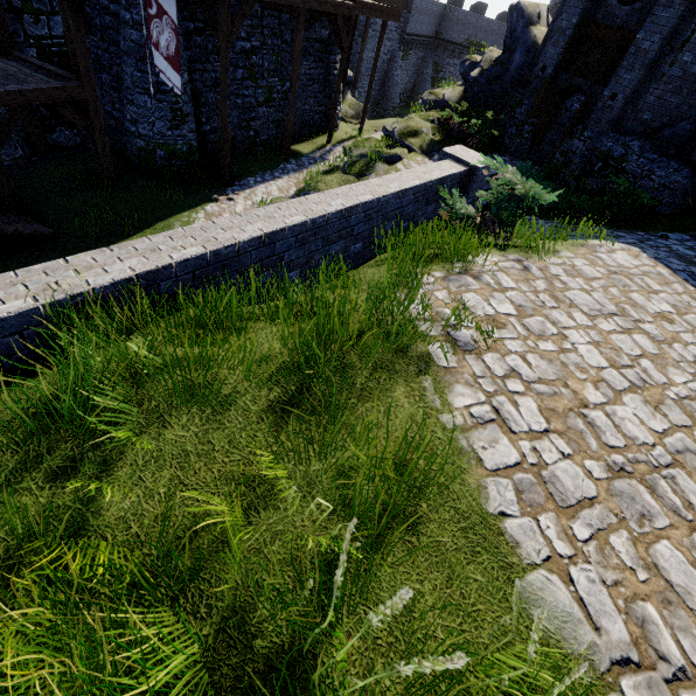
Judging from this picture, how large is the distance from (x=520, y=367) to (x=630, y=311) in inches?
98.7

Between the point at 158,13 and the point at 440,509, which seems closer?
the point at 440,509

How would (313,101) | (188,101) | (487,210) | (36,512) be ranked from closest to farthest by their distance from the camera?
(36,512) → (487,210) → (188,101) → (313,101)

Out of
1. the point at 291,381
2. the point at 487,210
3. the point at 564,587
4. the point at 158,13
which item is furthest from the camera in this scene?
the point at 158,13

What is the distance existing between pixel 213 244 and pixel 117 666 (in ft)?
11.2

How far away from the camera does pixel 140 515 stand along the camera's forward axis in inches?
81.2

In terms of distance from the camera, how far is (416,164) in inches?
545

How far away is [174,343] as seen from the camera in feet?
9.87

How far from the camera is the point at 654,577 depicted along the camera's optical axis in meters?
2.35

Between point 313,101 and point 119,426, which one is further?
point 313,101

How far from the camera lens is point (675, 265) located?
6440 millimetres

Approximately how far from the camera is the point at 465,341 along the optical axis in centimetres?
365

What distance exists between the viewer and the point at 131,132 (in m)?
13.3

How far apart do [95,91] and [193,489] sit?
1338 centimetres

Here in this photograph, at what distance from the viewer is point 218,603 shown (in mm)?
1833

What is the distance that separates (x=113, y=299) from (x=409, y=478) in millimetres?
2956

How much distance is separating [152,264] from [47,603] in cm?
268

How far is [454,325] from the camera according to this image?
3817mm

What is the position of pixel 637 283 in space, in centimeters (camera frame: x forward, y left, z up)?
(553, -430, 96)

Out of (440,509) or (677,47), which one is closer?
(440,509)

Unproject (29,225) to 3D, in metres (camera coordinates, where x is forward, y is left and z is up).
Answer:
(9.54, 8.09, 3.10)

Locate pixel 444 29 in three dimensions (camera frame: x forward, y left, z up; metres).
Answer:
(38.30, -9.92, 32.76)

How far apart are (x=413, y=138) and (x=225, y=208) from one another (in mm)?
8136
